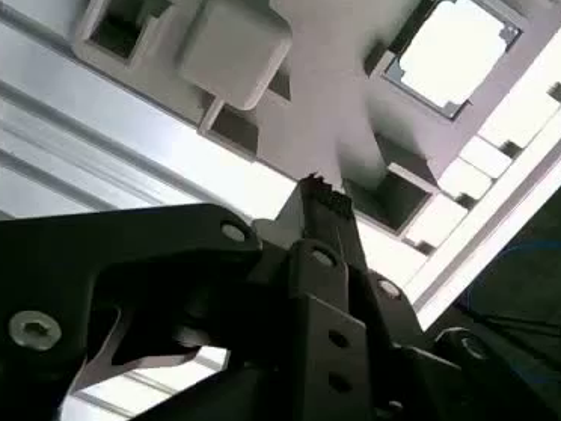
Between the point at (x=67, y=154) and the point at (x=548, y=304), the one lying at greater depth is the point at (x=548, y=304).
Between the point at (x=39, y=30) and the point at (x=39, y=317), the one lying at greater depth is the point at (x=39, y=30).
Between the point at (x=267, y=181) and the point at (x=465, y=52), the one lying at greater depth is the point at (x=267, y=181).
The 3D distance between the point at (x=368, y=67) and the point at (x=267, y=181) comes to 3.5 inches.
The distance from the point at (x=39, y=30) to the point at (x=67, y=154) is 2.7 inches.
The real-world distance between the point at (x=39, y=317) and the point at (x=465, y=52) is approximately 11.0 inches.
